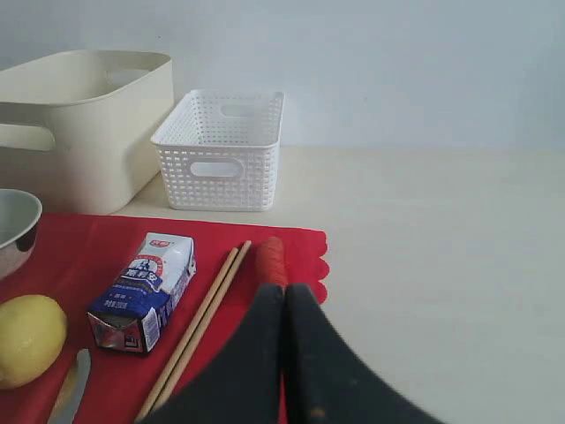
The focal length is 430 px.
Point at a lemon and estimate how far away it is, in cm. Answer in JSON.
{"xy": [32, 318], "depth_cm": 31.3}
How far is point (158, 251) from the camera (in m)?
0.378
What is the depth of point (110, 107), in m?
0.461
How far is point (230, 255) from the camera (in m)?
0.434
